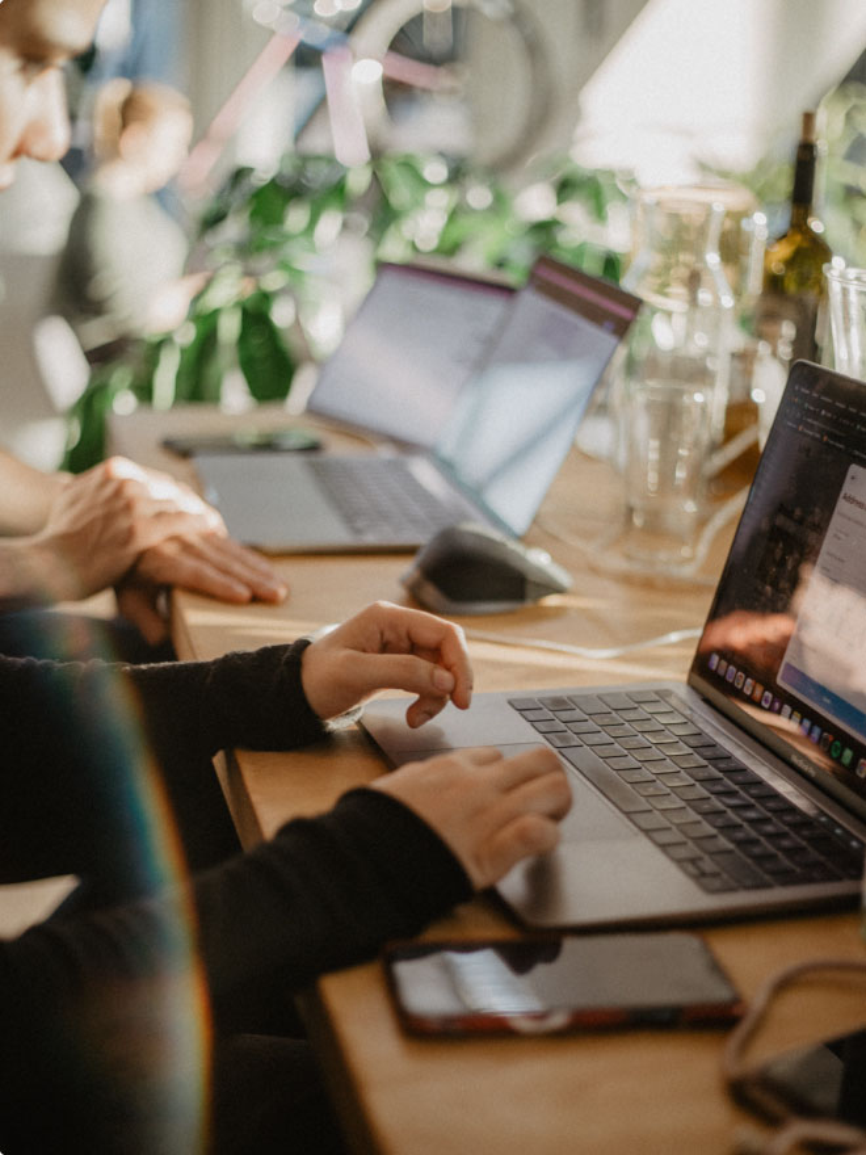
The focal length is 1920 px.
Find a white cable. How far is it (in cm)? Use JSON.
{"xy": [584, 650], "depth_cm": 113.3}
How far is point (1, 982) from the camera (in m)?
0.846
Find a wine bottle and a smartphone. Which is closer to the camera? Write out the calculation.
Wine bottle: at (797, 267), depth ≈ 140.3 cm
Smartphone: at (559, 985), depth ≈ 83.5 cm
Depths: 83.5 < 140.3
Closer: smartphone
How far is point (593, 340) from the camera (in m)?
1.280
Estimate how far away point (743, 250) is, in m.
1.391
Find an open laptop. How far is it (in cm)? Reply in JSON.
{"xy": [467, 450], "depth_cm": 140.9}
